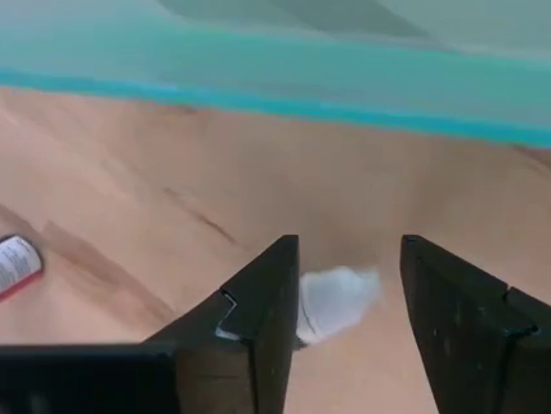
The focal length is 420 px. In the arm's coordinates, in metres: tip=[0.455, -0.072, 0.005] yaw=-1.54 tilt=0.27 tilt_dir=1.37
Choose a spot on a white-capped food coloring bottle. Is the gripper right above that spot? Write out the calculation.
White-capped food coloring bottle: pixel (336, 297)
Spot straight below the gripper: (364, 243)
Offset right in the picture ≈ -0.007 m
Offset up in the picture ≈ -0.016 m
Picture right, in the arm's axes = (cos(yaw), sin(yaw)) = (cos(-1.54), sin(-1.54)) = (0.031, -1.000)
Picture up, in the arm's axes = (-sin(yaw), cos(yaw)) = (1.000, 0.031)
Move = offset right × picture right + offset up × picture up = -0.007 × (0.031, -1.000) + (-0.016) × (1.000, 0.031) = (-0.016, 0.007) m
New position = tip + move = (0.455, -0.072) + (-0.016, 0.007) = (0.439, -0.065) m
Distance to move = √((-0.016)² + 0.007²) = 0.017 m
Lined up (within 0.02 m)? 0.017 < 0.02, so yes
